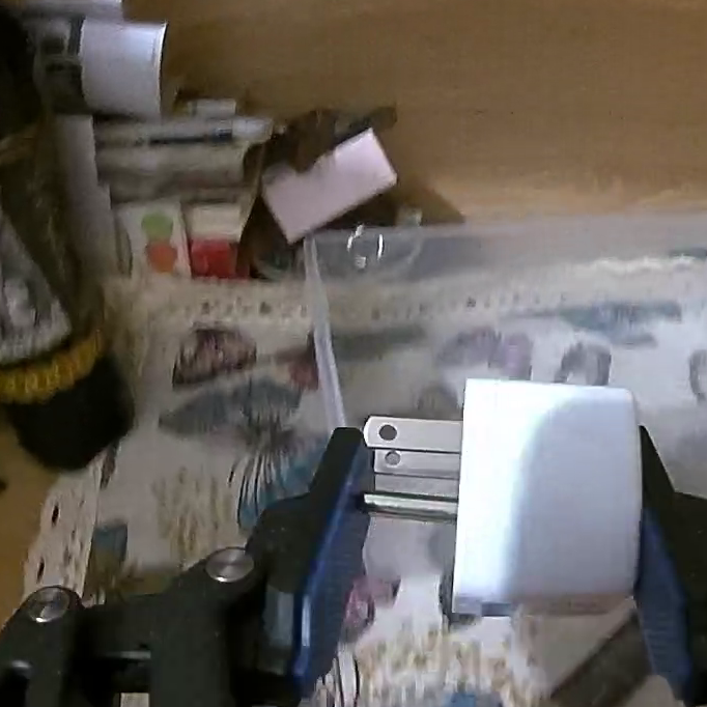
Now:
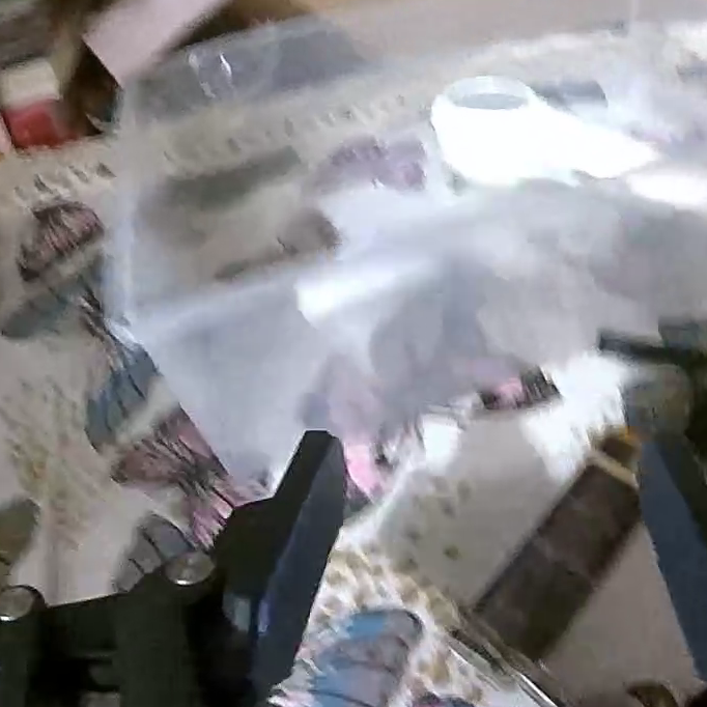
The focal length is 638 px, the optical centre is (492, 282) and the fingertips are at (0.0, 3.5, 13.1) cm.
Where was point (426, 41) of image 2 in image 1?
[542, 251]
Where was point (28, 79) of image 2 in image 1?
[216, 218]
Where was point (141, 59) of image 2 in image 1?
[308, 222]
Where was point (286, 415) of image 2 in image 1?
[409, 541]
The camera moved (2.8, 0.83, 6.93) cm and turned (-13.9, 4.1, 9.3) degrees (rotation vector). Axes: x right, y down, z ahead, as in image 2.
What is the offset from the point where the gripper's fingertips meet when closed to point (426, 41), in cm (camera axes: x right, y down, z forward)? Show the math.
In image 1: (542, 251)
Lens distortion: too large to triangulate
Depth ~ 29.3 cm
Right of the camera ~ -3.2 cm
Down from the camera ~ -11.7 cm
From the fingertips = (right, down, depth) - fingertips = (-3.2, -11.7, 29.3) - (0.0, 3.5, 13.1) = (-3.2, -15.2, 16.2) cm
Would the fingertips close on that exact spot? no
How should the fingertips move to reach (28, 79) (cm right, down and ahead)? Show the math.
In image 1: (216, 218)
Lens distortion: too large to triangulate
Depth ~ 21.0 cm
Right of the camera ~ -19.9 cm
Down from the camera ~ -8.7 cm
From the fingertips = (right, down, depth) - fingertips = (-19.9, -8.7, 21.0) - (0.0, 3.5, 13.1) = (-19.9, -12.2, 7.9) cm
Would the fingertips close on that exact spot? no
